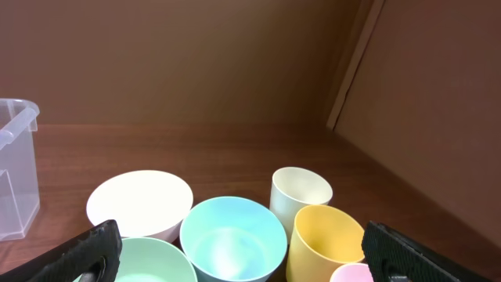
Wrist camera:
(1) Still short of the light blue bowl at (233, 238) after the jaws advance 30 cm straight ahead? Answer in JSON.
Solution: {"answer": false}
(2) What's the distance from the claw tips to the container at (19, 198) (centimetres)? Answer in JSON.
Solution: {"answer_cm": 30.9}
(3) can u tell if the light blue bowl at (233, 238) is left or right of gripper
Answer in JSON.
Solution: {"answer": "left"}
